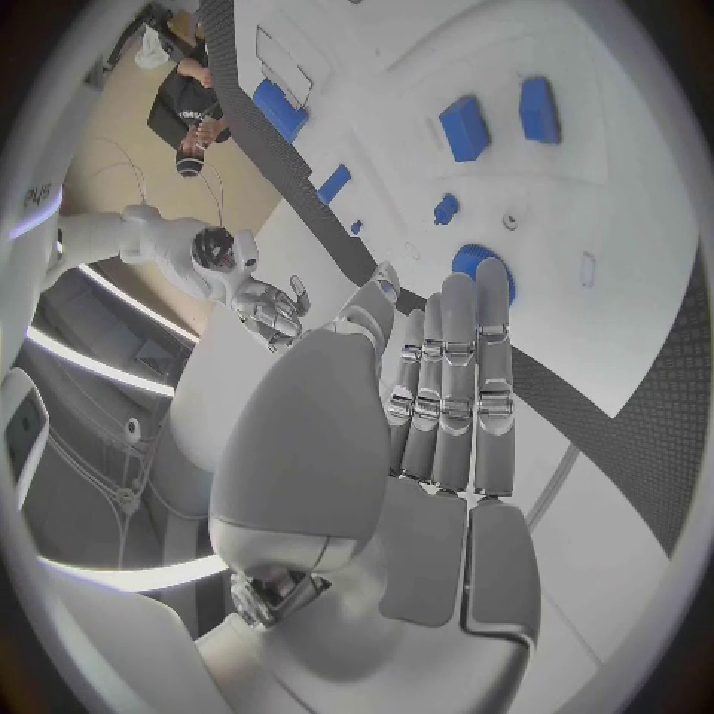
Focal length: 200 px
Q: How far does point [316, 308] lie from the point of view of this shot? A rough figure will do.
A: 140 cm
Q: Give me the range from the camera to point [200, 521]. A rough figure will do.
A: 149 cm
Q: Point [348, 177] is how far from the camera? A rough figure will do.
A: 18 cm
Q: i need the depth for point [472, 228]
A rough figure will do.
A: 13 cm
Q: I want to know how far point [304, 188] is from the camera. A rough figure will do.
A: 36 cm
